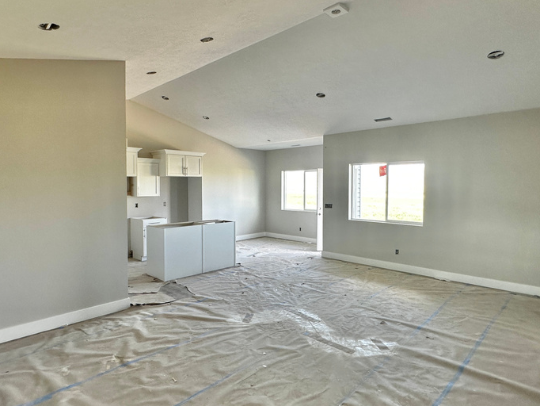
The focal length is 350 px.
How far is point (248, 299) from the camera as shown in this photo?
15.7ft

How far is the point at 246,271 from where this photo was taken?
6252mm

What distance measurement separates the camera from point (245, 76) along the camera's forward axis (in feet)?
17.4

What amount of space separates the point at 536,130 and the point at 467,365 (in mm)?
3591

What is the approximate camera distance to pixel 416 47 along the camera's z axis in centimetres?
387

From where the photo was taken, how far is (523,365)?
3158mm

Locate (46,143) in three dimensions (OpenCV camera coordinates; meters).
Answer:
(-2.34, -0.62, 3.51)

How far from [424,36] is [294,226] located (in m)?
6.72

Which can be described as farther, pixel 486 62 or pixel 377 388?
pixel 486 62

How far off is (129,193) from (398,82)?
5732 mm

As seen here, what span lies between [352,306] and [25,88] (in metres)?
4.48

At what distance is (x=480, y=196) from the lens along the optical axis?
5449mm

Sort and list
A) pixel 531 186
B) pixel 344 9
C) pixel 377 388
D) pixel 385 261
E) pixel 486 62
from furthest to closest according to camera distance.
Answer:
pixel 385 261, pixel 531 186, pixel 486 62, pixel 344 9, pixel 377 388

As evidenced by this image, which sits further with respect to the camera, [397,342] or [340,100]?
[340,100]

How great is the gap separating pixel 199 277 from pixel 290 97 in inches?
133

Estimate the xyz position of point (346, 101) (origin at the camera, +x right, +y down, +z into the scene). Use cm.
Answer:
(120, -163, 556)

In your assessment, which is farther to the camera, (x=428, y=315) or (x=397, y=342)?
(x=428, y=315)

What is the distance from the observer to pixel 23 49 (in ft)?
10.2

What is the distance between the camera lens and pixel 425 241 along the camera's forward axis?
6.08 m

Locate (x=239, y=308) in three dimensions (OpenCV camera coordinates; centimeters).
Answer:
(-40, 134, 441)

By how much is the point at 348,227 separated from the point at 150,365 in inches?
199

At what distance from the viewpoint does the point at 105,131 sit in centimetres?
391

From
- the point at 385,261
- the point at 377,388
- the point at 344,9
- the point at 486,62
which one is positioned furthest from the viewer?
the point at 385,261
